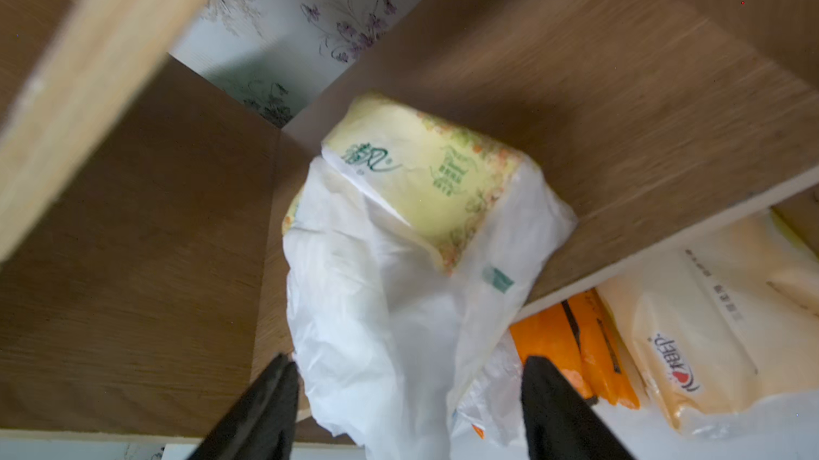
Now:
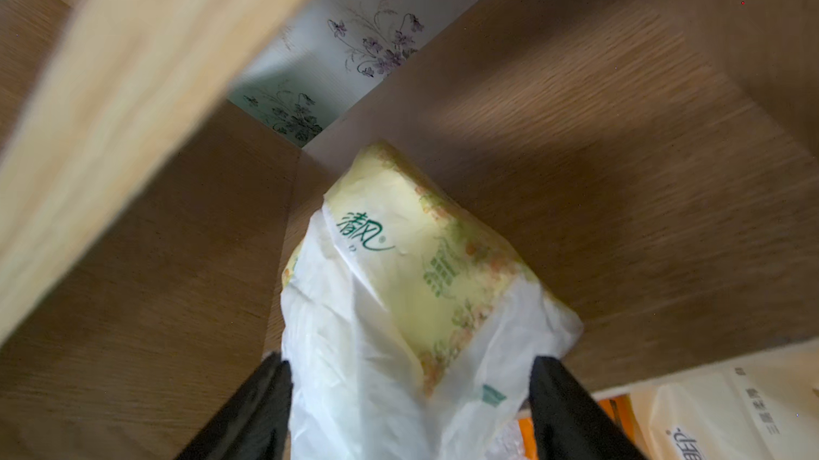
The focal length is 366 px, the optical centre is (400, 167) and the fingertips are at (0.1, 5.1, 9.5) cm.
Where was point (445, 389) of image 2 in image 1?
[463, 268]
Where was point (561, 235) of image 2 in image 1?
[550, 154]
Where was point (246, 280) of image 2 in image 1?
[236, 251]
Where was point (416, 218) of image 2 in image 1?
[420, 138]
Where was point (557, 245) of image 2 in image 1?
[547, 162]
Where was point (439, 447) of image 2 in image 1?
[462, 323]
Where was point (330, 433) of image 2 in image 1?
[350, 345]
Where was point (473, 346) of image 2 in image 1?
[487, 225]
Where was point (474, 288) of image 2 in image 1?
[483, 177]
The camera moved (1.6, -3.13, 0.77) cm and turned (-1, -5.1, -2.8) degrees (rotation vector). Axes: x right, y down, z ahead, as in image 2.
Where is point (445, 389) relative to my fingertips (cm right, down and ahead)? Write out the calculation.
Match in image 1: (463, 268)
Lens distortion: small
Without the rotation = (463, 268) rotated by (1, 5.1, 2.8) degrees = (492, 267)
Parallax in y = 267 - 389 = -122 px
Pixels from centre = 267 - 167 = 100 px
Depth = (focal length × move down - pixels from centre × move ahead) / parallax = (366 × (-3.13) - 100 × 0.77) / (-122) = (-1145.58 - 77) / (-122) = -1222.58 / (-122) = 10.0 cm
Right of the camera ≈ 1.2 cm
Down from the camera ≈ 5.6 cm
From the fingertips = (right, down, depth) - fingertips = (1.2, 5.6, 10.0) - (0.1, 5.1, 9.5) = (1.1, 0.5, 0.5) cm
Between the fingers? yes
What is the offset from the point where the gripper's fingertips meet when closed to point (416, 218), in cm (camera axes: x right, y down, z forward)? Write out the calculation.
Match in image 1: (420, 138)
Lens distortion: small
Without the rotation = (420, 138) rotated by (1, 5.1, 2.8) degrees = (455, 133)
Parallax in y = 133 - 218 = -85 px
Pixels from centre = 133 - 167 = -34 px
Depth = (focal length × move down - pixels from centre × move ahead) / parallax = (366 × (-3.13) - (-34) × 0.77) / (-85) = (-1145.58 - (-26.18)) / (-85) = -1119.4 / (-85) = 13.2 cm
Right of the camera = (x - centre x) × depth / focal length = (416 - 400) × 13.2 / 366 = 0.6 cm
Down from the camera = (y - centre y) × depth / focal length = (218 - 167) × 13.2 / 366 = 1.8 cm
From the fingertips = (right, down, depth) - fingertips = (0.6, 1.8, 13.2) - (0.1, 5.1, 9.5) = (0.5, -3.3, 3.7) cm
Between the fingers? no
